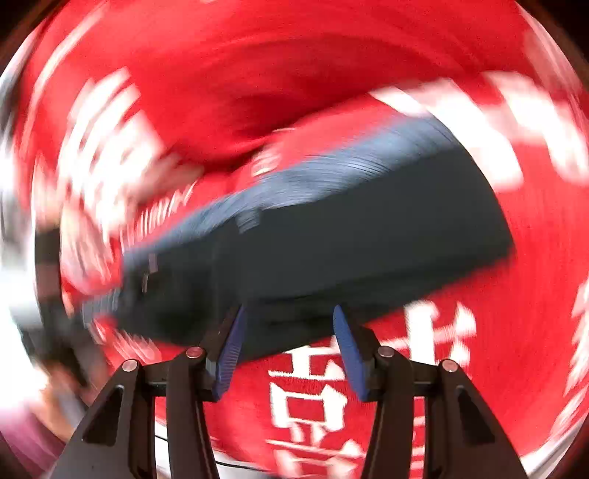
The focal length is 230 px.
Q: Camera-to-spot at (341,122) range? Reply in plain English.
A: The spot at (341,122) appears at a camera distance of 25.1 centimeters.
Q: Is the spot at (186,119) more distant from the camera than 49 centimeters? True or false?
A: false
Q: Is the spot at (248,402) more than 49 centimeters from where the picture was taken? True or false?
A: false
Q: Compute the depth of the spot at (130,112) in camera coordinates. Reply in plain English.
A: The distance between the lens and the spot at (130,112) is 23.5 centimeters.
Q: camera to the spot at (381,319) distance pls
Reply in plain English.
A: Measured from the camera, the spot at (381,319) is 16.2 centimeters away.
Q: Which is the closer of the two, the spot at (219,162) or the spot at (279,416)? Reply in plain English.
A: Between the spot at (219,162) and the spot at (279,416), the one that comes first in depth is the spot at (279,416).
